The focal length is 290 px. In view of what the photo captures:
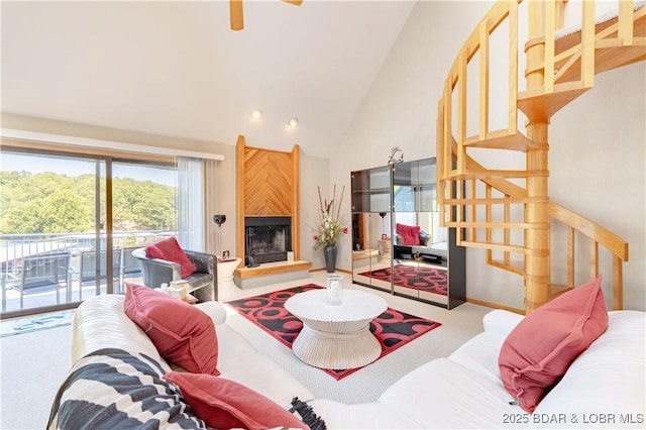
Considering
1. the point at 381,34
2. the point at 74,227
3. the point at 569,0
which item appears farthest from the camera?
the point at 381,34

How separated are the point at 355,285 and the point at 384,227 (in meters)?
1.06

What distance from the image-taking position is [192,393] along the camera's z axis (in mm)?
688

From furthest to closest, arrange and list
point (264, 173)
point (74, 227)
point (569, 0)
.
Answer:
point (264, 173) → point (74, 227) → point (569, 0)

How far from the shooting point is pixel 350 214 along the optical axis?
16.9 feet

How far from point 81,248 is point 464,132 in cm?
441

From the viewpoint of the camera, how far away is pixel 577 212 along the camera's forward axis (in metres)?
2.68

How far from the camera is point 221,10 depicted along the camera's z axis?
310 centimetres

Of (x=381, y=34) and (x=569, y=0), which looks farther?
(x=381, y=34)

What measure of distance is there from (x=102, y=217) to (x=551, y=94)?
181 inches

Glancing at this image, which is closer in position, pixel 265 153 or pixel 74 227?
pixel 74 227

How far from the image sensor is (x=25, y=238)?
10.7ft

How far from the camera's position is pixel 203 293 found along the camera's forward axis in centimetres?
366

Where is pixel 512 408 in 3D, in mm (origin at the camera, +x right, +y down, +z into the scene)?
(784, 801, 1182)

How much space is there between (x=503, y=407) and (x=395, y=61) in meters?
4.52

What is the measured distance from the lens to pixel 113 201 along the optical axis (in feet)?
12.3

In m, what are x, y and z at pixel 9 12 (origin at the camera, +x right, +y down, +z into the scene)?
(-2.70, -1.75, 2.46)

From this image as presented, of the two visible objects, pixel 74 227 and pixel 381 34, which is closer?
pixel 74 227

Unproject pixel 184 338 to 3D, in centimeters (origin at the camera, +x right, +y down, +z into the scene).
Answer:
(-60, 54, 124)

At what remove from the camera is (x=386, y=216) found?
4.20 metres

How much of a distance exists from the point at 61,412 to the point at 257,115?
4175 mm

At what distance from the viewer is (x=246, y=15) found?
10.7 feet

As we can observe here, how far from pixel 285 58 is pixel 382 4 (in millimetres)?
1475
